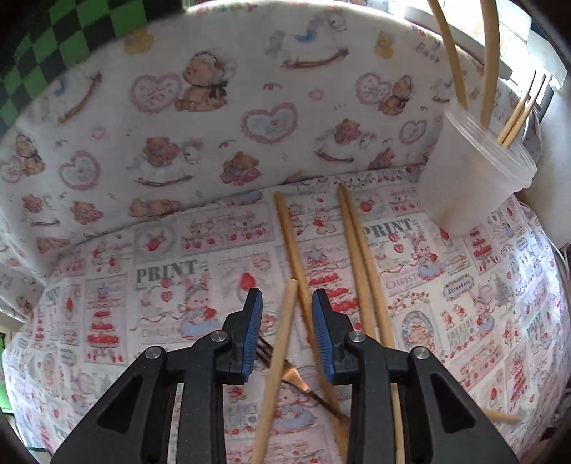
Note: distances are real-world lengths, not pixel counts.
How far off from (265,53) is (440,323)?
0.205m

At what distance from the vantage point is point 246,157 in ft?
0.466

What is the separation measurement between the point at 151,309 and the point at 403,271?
0.184 metres

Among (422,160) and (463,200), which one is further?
(422,160)

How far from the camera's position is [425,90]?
115 millimetres

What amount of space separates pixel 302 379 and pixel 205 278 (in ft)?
0.297

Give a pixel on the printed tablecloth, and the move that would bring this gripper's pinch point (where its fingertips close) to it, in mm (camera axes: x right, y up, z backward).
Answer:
(171,271), offset (-81, 11, -11)

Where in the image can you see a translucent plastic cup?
(471, 178)

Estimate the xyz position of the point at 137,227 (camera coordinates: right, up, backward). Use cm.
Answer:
(-12.4, 0.9, -15.5)

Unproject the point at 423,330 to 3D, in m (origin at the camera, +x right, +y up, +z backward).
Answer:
(0.098, -0.065, -0.122)

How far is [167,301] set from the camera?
0.131 metres

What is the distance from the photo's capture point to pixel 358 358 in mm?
66

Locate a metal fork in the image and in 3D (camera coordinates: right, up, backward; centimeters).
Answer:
(296, 375), at (0.7, -8.1, -11.1)

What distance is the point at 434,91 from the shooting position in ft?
0.378

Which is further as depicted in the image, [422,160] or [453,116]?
[422,160]

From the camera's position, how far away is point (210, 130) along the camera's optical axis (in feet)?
0.374

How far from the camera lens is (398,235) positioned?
160 mm

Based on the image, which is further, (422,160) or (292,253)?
(422,160)

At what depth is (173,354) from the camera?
6.8 cm

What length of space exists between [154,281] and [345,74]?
188 mm
